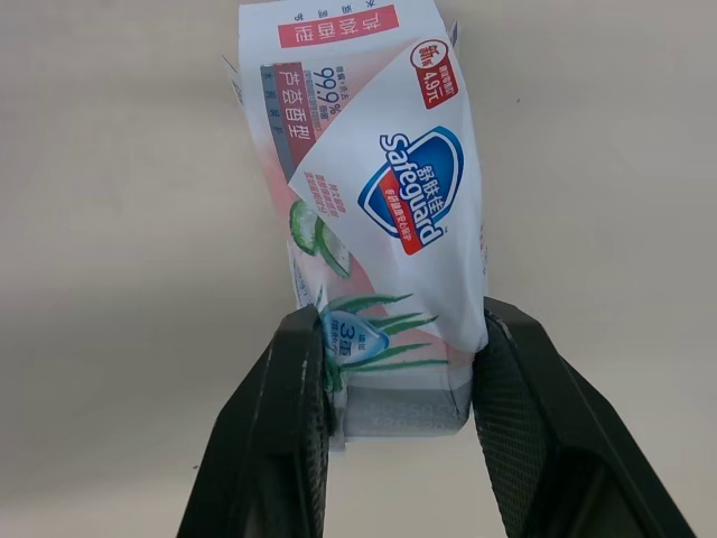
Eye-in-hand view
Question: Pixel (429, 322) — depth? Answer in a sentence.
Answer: The scene depth at pixel (429, 322) is 3.1 inches.

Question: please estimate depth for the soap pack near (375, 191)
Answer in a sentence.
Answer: The picture puts the soap pack near (375, 191) at a depth of 3.3 inches.

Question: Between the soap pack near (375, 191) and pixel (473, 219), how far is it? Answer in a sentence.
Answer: A straight line from pixel (473, 219) to the soap pack near (375, 191) would be 0.8 inches long.

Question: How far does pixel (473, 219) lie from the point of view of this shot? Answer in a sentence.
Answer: The picture puts pixel (473, 219) at a depth of 3.3 inches.

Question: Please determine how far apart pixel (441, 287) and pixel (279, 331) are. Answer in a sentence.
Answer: Measured point to point, pixel (441, 287) and pixel (279, 331) are 1.2 inches apart.

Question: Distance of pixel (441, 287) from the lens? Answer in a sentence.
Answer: Pixel (441, 287) lies at roughly 3.1 inches from the camera.

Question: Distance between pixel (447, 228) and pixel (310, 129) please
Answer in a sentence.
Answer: Pixel (447, 228) and pixel (310, 129) sit about 1.4 inches from each other.

